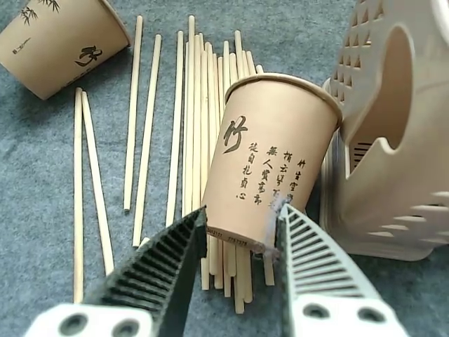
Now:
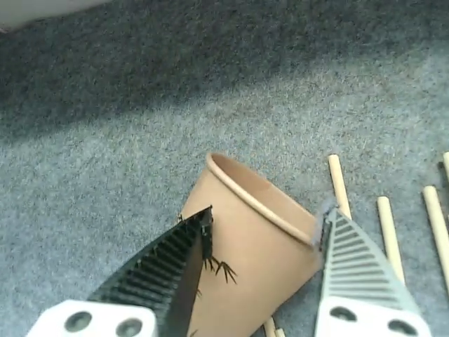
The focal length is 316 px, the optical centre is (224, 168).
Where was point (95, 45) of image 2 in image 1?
out of view
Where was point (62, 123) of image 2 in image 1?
out of view
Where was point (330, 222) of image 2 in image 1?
on the gripper
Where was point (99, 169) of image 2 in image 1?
out of view
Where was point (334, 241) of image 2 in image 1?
on the gripper
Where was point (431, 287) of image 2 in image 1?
[171, 75]
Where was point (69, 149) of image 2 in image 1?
out of view
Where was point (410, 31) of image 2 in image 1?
out of view
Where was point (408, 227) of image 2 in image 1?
[168, 51]
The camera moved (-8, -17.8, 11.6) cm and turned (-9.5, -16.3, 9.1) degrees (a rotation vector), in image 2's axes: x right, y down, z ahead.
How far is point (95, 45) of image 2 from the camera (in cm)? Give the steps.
In image 1: out of view, so can't triangulate
Depth ≈ 27.1 cm
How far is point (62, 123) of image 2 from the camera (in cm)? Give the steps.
In image 1: out of view, so can't triangulate
Depth ≈ 26.2 cm
